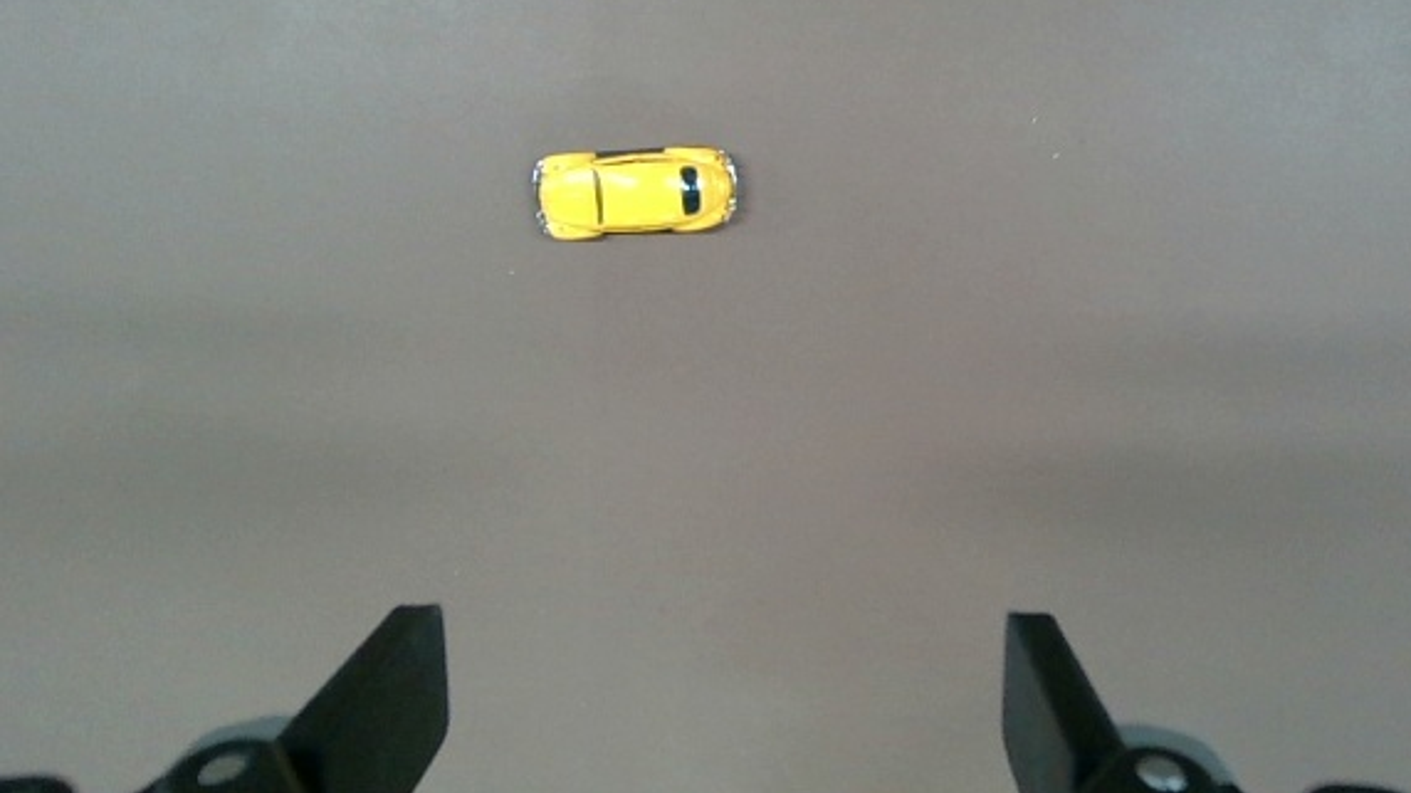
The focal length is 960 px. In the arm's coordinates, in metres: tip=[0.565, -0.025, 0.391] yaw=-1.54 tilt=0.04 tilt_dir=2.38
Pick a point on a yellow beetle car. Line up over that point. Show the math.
Yellow beetle car: pixel (673, 188)
Spot straight below the gripper: (791, 290)
Gap right in the picture ≈ -0.061 m
Gap up in the picture ≈ 0.061 m
Picture right, in the arm's axes = (cos(yaw), sin(yaw)) = (cos(-1.54), sin(-1.54)) = (0.031, -1.000)
Picture up, in the arm's axes = (-sin(yaw), cos(yaw)) = (1.000, 0.031)
Move = gap right · picture right + gap up · picture up = -0.061 · (0.031, -1.000) + 0.061 · (1.000, 0.031) = (0.059, 0.063) m
Goal = tip + move = (0.565, -0.025) + (0.059, 0.063) = (0.624, 0.038) m
Length of the move = √(0.059² + 0.063²) = 0.086 m
Lined up to begin with (within 0.02 m)? 0.086 ≥ 0.02, so no
